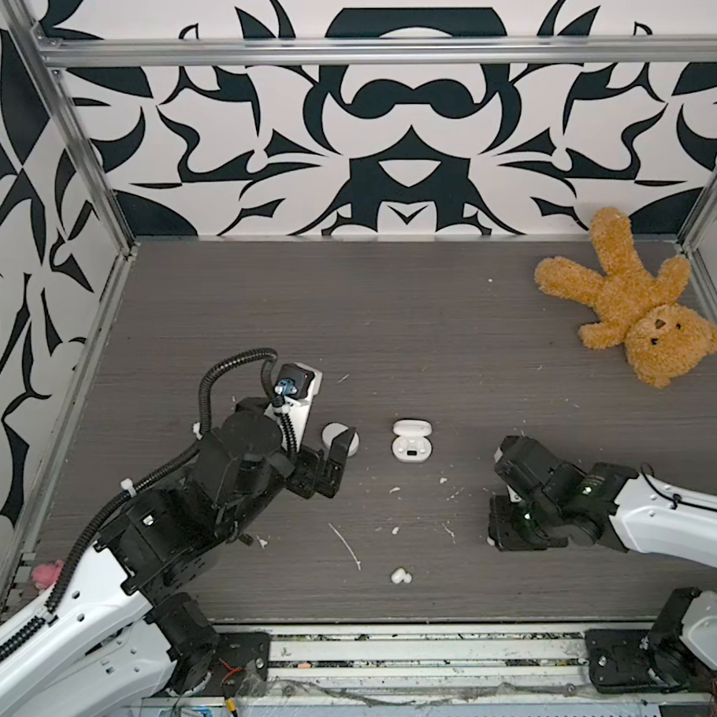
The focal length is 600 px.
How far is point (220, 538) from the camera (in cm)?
53.2
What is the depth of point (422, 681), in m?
0.75
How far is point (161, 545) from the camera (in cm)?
50.1
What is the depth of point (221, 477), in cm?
51.0
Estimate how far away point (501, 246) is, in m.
1.27
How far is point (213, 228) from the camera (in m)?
1.27
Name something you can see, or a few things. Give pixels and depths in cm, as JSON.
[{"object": "white earbud charging case", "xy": [411, 443], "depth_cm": 93.8}, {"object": "brown teddy bear", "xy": [666, 344], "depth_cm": 98.3}, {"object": "aluminium mounting rail", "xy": [358, 660], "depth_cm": 76.8}, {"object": "white slotted cable duct", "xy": [635, 715], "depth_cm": 72.5}]
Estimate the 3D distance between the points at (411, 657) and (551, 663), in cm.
18.2
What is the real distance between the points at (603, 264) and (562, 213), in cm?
19.6
